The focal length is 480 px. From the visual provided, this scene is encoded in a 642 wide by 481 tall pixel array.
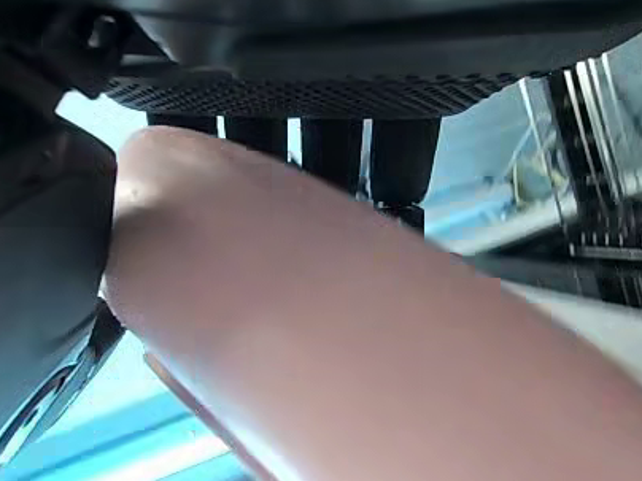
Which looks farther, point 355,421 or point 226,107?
point 226,107

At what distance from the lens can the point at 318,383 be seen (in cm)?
6.4

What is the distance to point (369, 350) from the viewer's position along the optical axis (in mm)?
64

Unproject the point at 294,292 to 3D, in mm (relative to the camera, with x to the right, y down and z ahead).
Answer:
(-4, 8, 69)

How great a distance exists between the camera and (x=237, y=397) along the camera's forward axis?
6.9cm

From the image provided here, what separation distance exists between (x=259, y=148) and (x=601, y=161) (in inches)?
24.77

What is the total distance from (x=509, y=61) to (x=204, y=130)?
2.52 inches

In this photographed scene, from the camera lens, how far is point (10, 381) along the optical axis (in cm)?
6.8

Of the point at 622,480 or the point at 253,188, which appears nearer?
the point at 622,480

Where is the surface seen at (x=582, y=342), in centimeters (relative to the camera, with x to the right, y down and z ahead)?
(3.7, 1.4, 7.1)

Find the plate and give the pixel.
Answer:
(425,359)

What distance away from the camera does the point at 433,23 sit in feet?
0.18

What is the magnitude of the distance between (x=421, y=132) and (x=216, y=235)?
6.1 cm

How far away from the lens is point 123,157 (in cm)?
9.3

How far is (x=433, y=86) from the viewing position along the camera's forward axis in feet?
0.24

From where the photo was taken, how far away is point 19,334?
6.4 cm
